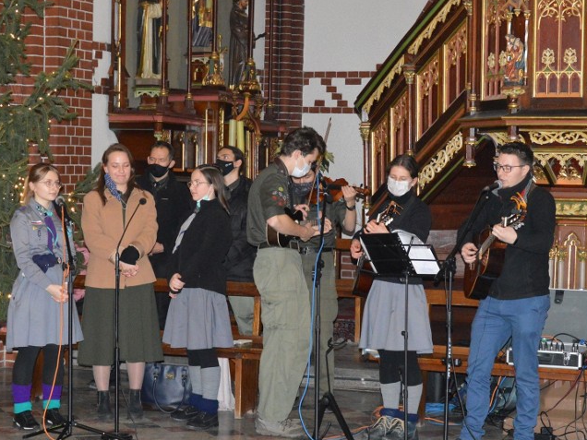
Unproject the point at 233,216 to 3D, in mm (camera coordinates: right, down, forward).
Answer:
(-490, -30, 9913)

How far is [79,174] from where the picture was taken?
38.7 feet

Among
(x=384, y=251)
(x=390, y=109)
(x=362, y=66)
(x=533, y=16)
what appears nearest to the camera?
(x=384, y=251)

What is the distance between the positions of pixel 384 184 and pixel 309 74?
15.9 ft

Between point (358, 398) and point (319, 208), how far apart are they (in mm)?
2657

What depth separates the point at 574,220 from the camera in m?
10.3

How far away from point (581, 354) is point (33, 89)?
515 centimetres

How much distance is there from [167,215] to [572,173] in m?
3.40

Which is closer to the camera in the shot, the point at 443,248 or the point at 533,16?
the point at 533,16

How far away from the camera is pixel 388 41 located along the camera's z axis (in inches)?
635

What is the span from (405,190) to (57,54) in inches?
176

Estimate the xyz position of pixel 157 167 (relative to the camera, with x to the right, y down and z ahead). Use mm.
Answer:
(-1125, -435, 10109)

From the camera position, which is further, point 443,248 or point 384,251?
point 443,248

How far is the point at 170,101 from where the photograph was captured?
42.7 ft

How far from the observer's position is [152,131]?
41.3ft

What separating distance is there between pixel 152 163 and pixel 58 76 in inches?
44.0

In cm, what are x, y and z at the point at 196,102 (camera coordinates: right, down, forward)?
(-105, -127, 1325)

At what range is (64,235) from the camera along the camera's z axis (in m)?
8.12

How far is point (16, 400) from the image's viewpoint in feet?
28.6

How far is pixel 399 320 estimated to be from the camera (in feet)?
27.3

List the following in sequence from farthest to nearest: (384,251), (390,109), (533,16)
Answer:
(390,109), (533,16), (384,251)

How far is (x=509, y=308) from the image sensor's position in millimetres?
8029

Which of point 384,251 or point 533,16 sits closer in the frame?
point 384,251
